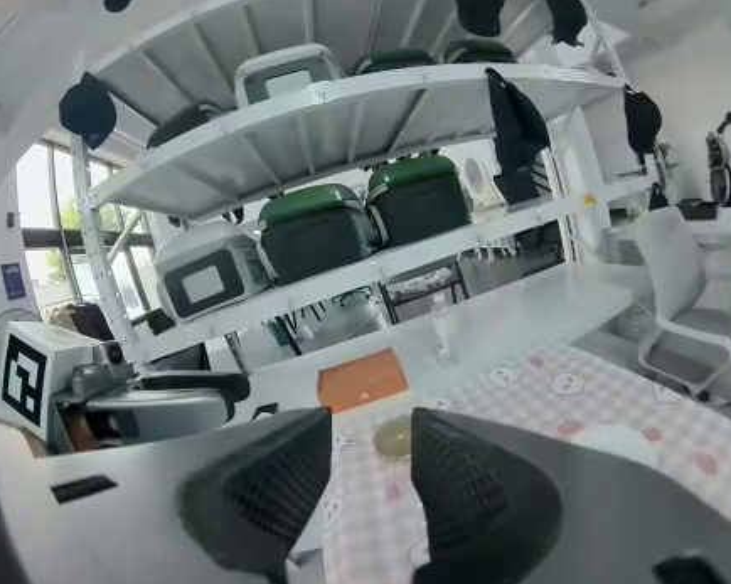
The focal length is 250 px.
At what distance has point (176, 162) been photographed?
47.4 cm

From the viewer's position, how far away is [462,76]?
0.504m

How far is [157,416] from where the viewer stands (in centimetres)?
12.2

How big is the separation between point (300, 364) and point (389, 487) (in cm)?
74.9

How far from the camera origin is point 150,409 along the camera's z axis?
12.1 cm

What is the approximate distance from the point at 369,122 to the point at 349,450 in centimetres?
94.2

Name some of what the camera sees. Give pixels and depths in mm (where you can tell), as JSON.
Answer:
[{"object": "plate", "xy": [613, 441]}, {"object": "bowl", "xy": [391, 438], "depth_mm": 498}]

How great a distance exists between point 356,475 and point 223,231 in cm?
70.7

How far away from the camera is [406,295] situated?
1439 mm

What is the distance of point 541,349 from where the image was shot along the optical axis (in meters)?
0.620

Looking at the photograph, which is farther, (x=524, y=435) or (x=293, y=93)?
(x=293, y=93)

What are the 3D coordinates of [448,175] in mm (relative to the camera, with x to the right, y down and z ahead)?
(248, -346, 692)

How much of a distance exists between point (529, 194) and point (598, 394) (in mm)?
2213

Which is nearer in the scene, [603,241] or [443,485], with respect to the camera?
[443,485]

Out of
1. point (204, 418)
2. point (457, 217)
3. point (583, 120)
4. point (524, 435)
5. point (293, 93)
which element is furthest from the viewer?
point (583, 120)

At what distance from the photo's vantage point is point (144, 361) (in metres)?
0.516

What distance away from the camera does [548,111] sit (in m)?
0.894

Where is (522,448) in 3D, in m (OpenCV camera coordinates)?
(0.047, 0.048, 0.062)
